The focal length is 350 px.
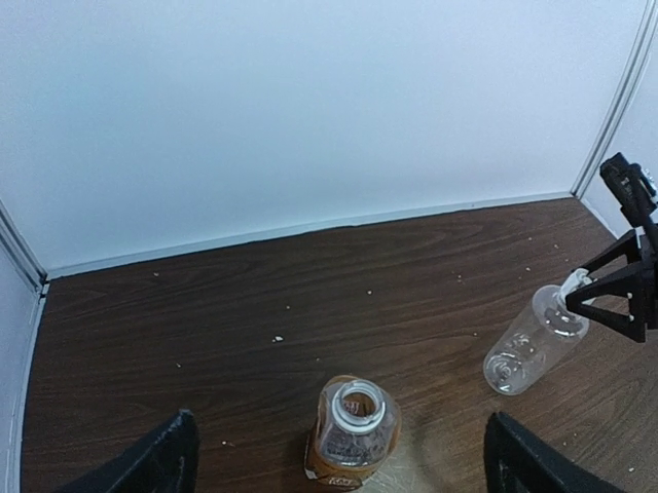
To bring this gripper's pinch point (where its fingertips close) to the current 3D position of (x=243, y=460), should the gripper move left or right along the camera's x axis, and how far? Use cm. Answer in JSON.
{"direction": "left", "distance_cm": 9.8}

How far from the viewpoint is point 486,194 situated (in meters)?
0.645

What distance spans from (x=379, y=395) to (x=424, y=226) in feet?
1.377

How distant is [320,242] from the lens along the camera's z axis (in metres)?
0.526

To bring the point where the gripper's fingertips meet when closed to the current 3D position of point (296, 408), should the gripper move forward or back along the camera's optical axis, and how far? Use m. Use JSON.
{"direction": "forward", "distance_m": 0.255}

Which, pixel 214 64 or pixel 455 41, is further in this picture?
pixel 455 41

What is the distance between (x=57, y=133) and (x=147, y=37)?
0.565ft

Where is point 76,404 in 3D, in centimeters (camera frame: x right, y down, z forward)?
(-31.8, 17.8, 31.1)

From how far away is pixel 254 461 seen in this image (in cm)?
30.3

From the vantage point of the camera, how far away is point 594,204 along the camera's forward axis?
70.0cm

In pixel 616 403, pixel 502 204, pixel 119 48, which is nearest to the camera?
pixel 119 48

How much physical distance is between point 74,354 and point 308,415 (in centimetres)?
32.1

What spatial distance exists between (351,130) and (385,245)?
18.2 cm

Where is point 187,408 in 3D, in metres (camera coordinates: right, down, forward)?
(-0.167, 0.168, 0.334)

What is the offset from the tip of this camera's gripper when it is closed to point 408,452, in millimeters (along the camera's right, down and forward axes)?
(73, 152, 227)

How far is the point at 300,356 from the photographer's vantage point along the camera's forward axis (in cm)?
39.4

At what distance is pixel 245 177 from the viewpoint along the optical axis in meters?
0.469

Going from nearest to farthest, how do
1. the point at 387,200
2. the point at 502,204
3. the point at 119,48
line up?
the point at 119,48, the point at 387,200, the point at 502,204

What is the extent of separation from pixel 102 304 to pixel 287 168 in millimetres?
335

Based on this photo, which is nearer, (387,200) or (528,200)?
(387,200)

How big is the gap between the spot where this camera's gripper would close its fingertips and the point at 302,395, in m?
0.288

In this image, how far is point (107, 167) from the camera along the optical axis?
1.261 ft

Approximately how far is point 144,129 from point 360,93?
288 mm

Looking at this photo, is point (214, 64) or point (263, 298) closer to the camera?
point (214, 64)

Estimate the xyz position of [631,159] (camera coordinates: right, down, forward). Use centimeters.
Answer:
(67.3, -22.4, 57.4)

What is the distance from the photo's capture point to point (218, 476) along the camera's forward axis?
0.288 meters

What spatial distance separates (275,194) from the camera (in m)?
0.504
